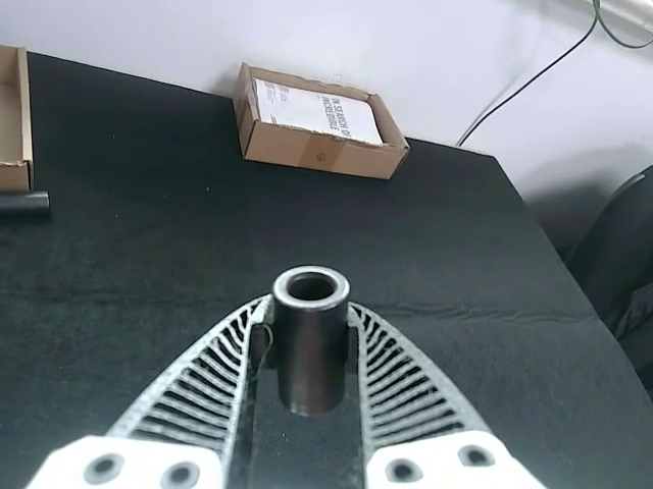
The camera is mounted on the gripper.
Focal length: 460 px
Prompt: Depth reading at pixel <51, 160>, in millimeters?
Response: 395

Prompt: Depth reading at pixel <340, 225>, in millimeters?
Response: 482

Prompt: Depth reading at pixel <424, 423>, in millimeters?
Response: 88

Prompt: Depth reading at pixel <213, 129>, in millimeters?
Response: 509

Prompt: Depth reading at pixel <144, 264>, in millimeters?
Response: 363

